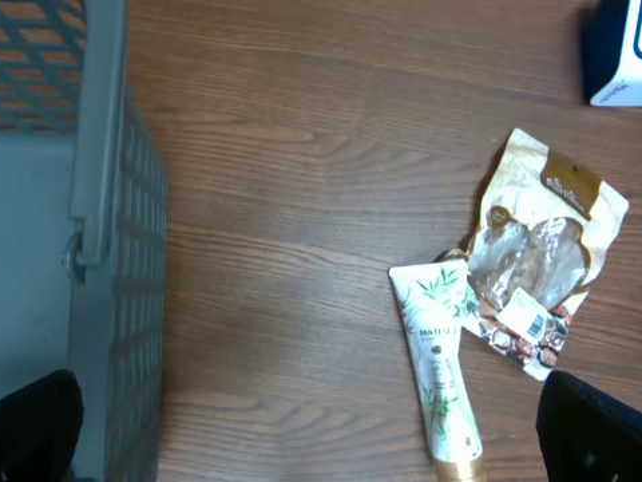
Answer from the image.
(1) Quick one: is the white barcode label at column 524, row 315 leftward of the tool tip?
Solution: no
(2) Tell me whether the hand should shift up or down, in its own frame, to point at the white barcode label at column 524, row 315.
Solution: It's down in the gripper's frame.
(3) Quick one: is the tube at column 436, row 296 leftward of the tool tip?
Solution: no
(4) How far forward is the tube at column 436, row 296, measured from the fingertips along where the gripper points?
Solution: 29.2 centimeters more.
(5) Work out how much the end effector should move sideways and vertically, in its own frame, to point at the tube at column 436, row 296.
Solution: You'd move 13.3 centimeters right and 16.6 centimeters down.
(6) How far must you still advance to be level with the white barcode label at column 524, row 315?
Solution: Around 28.7 centimeters to go.
